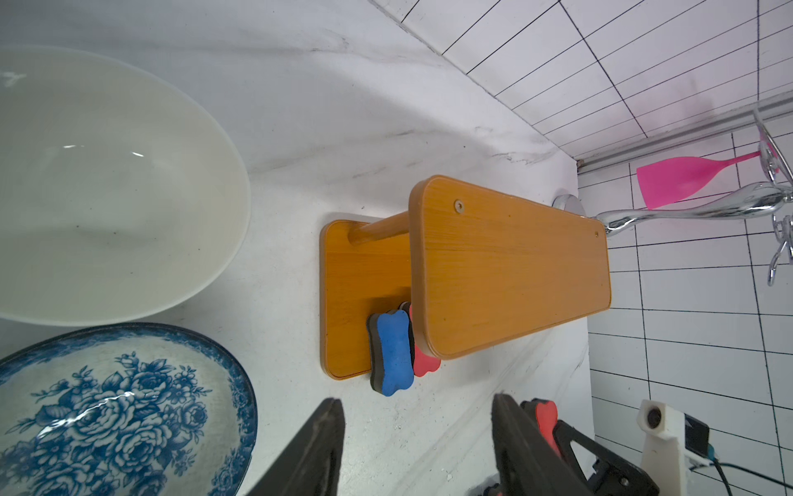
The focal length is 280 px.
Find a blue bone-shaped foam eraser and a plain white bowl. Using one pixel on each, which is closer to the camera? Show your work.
Blue bone-shaped foam eraser: at (389, 339), depth: about 26.0 cm
Plain white bowl: at (125, 187), depth: about 17.7 cm
Depths: 17.7 < 26.0
Closer to the camera: plain white bowl
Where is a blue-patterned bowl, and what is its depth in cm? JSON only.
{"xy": [128, 404], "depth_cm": 16.3}
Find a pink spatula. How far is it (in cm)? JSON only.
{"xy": [673, 178], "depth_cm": 51.6}
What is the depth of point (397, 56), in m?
0.343
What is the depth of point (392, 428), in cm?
29.0
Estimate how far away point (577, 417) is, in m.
0.572
